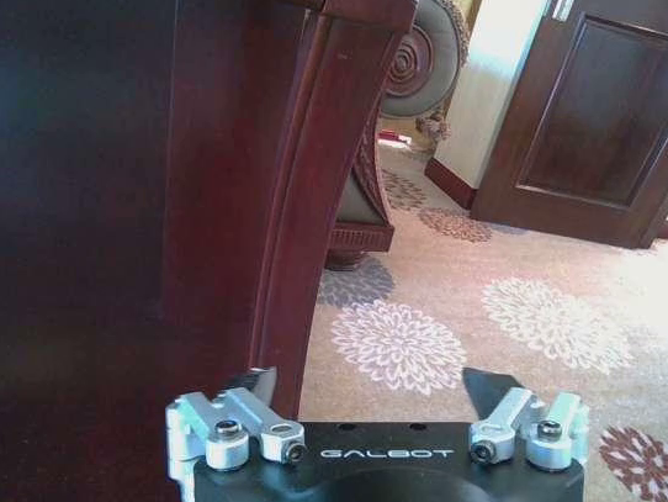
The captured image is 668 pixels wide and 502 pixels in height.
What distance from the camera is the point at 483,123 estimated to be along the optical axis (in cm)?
196.4

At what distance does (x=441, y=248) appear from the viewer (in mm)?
1626

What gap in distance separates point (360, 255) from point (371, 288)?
12.0 cm

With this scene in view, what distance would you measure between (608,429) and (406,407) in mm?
450

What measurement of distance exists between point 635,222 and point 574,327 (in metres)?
0.938

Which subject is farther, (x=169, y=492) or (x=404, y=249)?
(x=404, y=249)

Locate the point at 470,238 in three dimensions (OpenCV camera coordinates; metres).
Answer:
(0.500, -0.045, 1.757)

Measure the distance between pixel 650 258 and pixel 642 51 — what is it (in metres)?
0.845

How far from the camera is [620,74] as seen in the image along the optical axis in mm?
1714

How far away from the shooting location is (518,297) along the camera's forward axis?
143.1cm

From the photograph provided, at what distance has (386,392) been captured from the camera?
959 mm

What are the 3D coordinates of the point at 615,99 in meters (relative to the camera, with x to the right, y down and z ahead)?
(1.038, -0.559, 1.754)

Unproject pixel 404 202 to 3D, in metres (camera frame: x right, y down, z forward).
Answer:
(0.287, -0.193, 1.951)

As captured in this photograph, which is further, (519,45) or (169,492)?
(519,45)

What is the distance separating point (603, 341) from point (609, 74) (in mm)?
1001

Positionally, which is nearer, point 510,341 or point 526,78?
point 510,341

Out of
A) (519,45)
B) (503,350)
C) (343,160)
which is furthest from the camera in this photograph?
(519,45)

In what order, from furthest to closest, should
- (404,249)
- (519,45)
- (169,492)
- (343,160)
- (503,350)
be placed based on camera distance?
(519,45)
(404,249)
(503,350)
(169,492)
(343,160)

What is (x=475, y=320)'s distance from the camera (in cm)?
127.1

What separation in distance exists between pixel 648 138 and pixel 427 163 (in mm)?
927

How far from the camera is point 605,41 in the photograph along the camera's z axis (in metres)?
1.661

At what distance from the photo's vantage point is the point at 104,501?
1.949ft

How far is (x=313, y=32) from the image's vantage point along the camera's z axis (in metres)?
0.366
